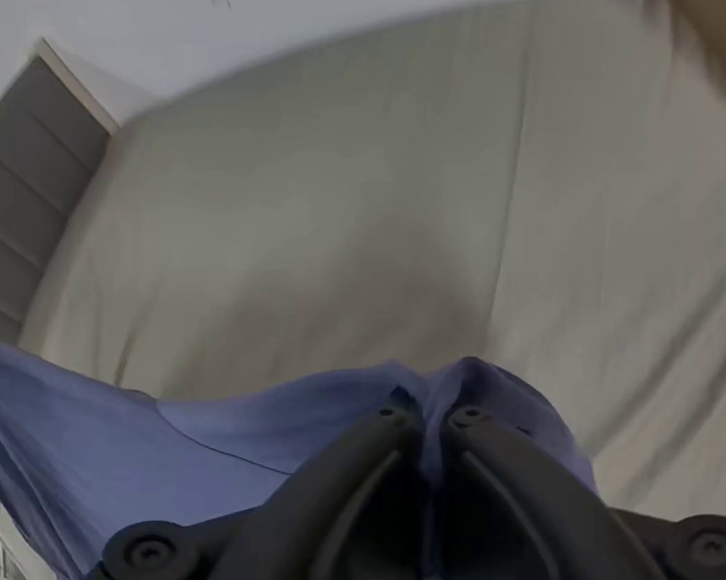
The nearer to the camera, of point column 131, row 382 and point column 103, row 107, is point column 131, row 382.
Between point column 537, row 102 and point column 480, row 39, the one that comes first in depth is point column 537, row 102.
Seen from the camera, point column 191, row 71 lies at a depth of 87.7cm.
